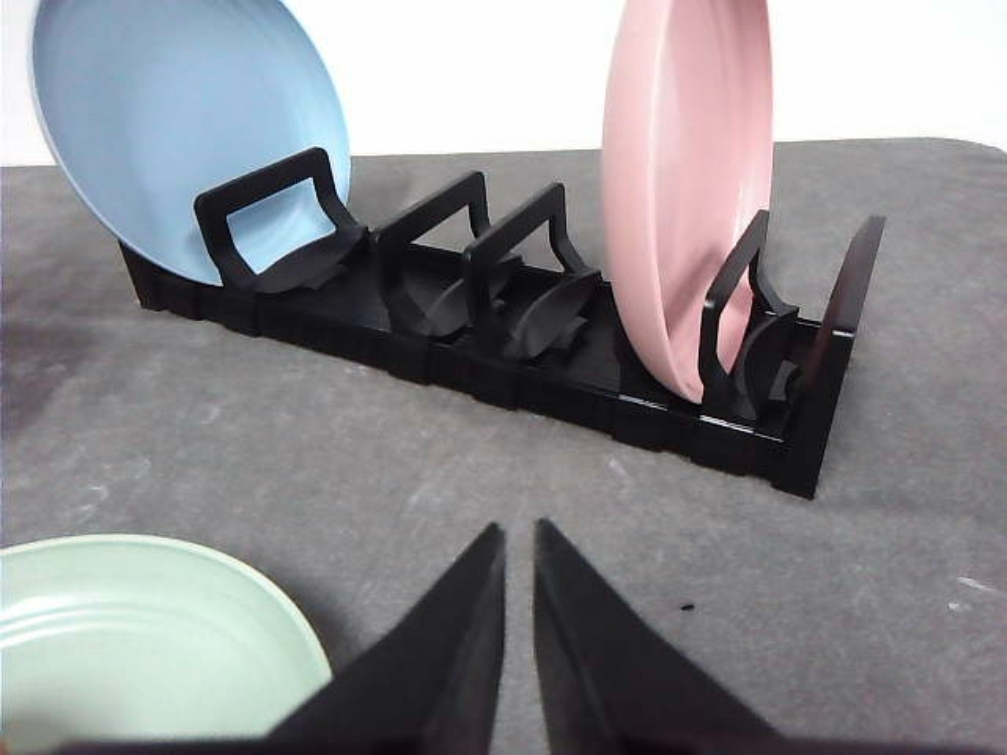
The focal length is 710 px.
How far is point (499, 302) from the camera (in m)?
0.411
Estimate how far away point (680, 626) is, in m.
0.244
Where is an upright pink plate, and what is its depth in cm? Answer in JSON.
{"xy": [683, 175], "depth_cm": 34.1}
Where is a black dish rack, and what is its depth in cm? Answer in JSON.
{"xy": [520, 332], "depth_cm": 35.4}
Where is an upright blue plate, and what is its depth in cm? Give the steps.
Pixel: (175, 132)
Endpoints: (47, 142), (346, 142)
Size in the image = 346 − 47 = 299 px
Physical size ≈ 18.7 cm
Depth = focal length × physical size / size in the image = 710 × 18.7 / 299 = 44.4 cm
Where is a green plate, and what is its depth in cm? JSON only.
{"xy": [142, 637], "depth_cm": 23.7}
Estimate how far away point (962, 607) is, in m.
0.248
